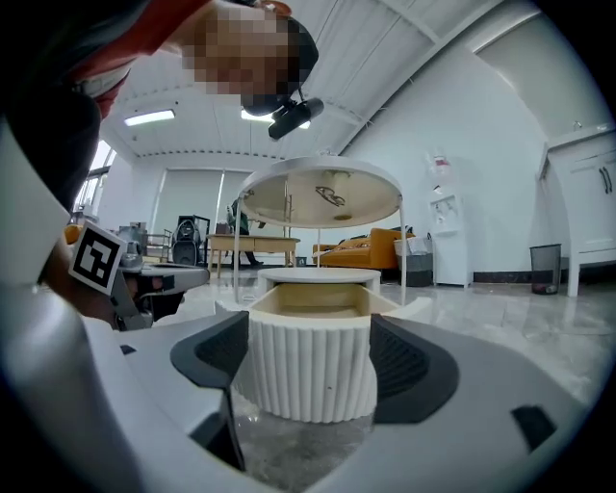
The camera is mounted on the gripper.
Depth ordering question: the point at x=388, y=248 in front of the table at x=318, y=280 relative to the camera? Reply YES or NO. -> NO.
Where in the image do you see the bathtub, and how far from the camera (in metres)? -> I'd need a view that shows the bathtub, and this one doesn't.
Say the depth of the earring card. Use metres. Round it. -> The camera can't see the earring card from here.
